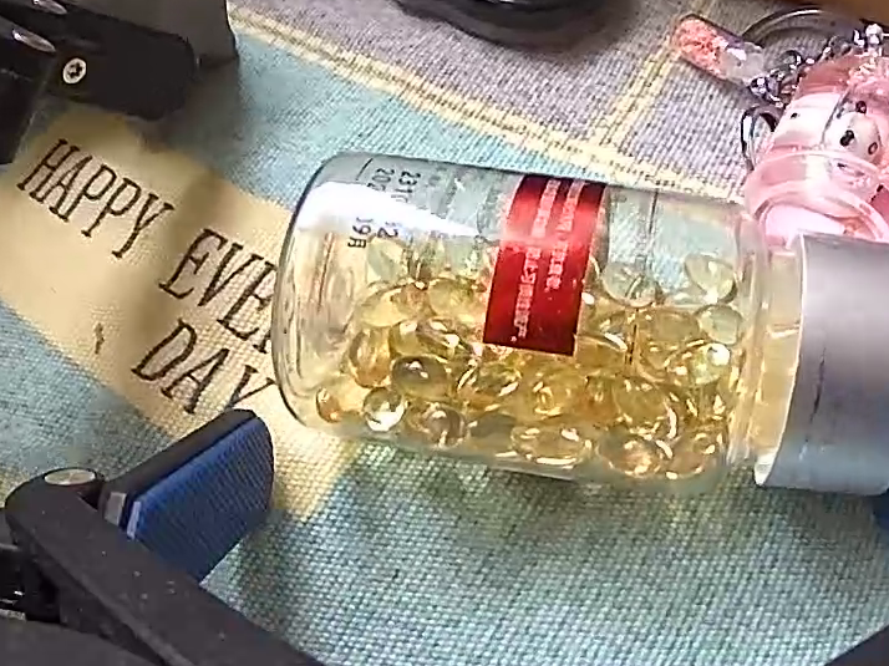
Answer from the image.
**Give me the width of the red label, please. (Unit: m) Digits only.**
0.012

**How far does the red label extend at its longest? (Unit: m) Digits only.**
0.025

